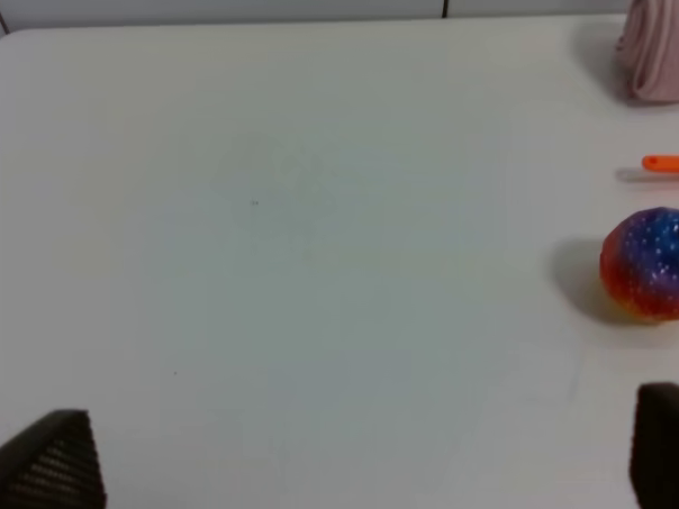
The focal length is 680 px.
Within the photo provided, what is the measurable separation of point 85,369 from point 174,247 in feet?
0.329

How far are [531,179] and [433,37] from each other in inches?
7.38

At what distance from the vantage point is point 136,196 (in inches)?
19.45

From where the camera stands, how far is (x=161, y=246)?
0.465 metres

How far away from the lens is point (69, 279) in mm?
448

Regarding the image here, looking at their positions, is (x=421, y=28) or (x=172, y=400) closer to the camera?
(x=172, y=400)

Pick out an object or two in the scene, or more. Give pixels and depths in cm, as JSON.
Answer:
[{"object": "ball", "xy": [652, 263], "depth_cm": 40.1}]

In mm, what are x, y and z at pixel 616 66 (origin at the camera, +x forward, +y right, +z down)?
(588, 237, -160)

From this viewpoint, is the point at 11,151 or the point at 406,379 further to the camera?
the point at 11,151

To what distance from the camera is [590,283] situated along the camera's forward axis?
450 millimetres

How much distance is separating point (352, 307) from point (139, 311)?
0.440ft

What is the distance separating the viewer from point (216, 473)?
0.368 m

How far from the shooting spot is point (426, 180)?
19.97 inches

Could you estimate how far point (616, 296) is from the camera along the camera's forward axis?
1.388ft

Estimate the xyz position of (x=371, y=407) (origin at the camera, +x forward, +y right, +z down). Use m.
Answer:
(0.392, 0.018, 0.088)

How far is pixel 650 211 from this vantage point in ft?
1.380

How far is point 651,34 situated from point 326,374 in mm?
355

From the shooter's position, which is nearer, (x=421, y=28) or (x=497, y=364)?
(x=497, y=364)
